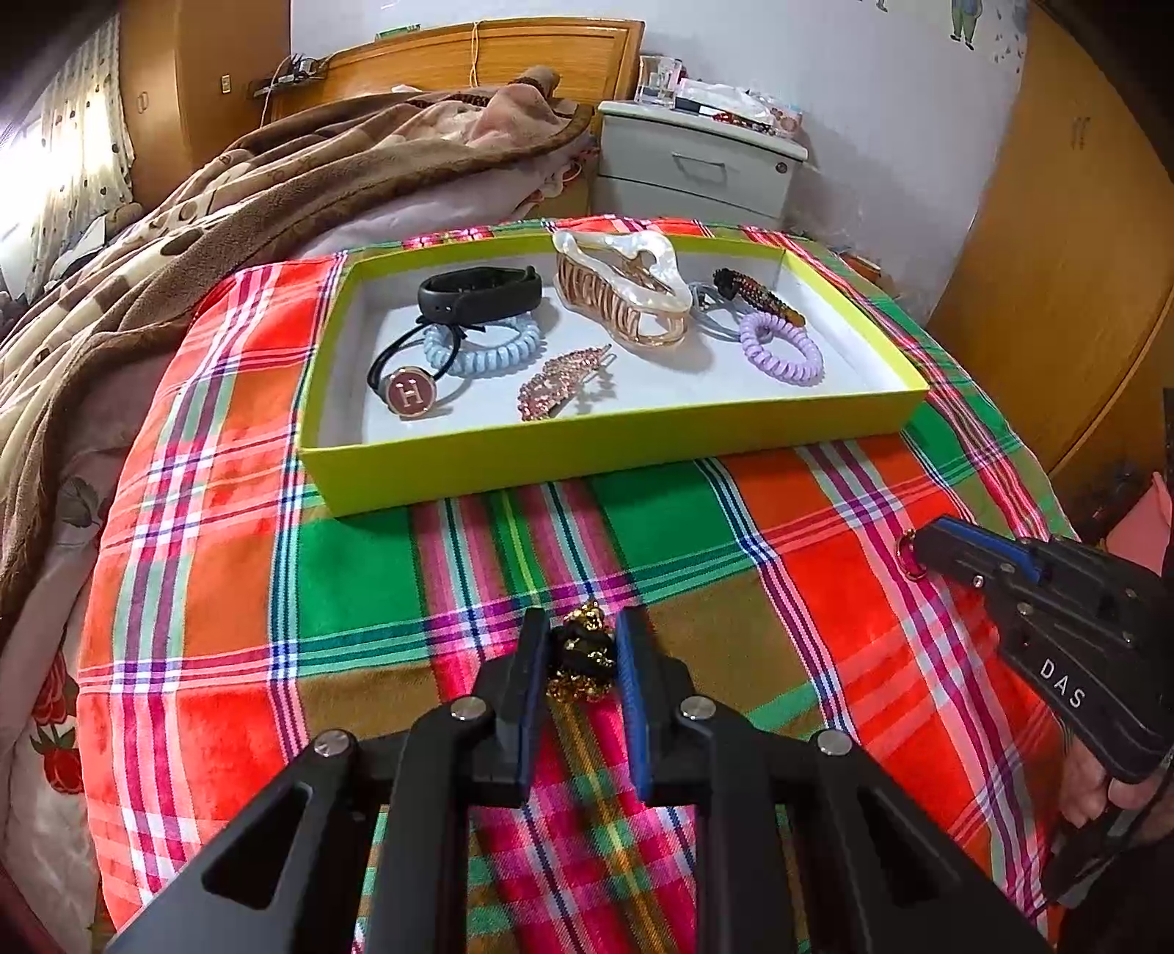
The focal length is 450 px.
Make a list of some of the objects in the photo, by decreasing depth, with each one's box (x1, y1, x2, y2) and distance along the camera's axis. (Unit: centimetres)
- white nightstand: [591, 101, 808, 227], 67.0 cm
- purple spiral hair tie: [739, 312, 823, 385], 20.3 cm
- pink rhinestone hair clip: [518, 345, 611, 421], 18.5 cm
- light blue spiral hair tie: [423, 312, 541, 378], 18.2 cm
- black wristband: [418, 266, 542, 327], 18.1 cm
- white claw hair clip: [553, 230, 693, 347], 17.9 cm
- yellow-green box: [297, 234, 927, 517], 12.3 cm

